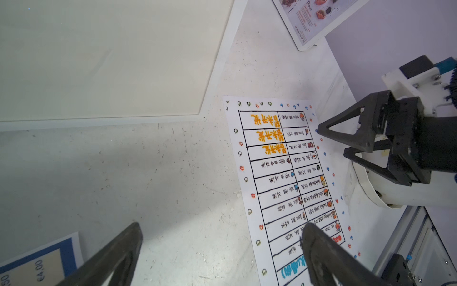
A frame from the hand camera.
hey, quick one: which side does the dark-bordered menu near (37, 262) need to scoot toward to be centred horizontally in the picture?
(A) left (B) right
B
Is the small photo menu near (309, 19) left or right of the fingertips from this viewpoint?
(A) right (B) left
A
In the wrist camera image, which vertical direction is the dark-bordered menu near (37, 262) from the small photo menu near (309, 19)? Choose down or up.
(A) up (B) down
B
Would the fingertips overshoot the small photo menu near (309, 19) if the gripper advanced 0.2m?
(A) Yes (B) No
B
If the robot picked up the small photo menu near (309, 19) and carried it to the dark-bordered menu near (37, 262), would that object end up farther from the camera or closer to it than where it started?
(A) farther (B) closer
B
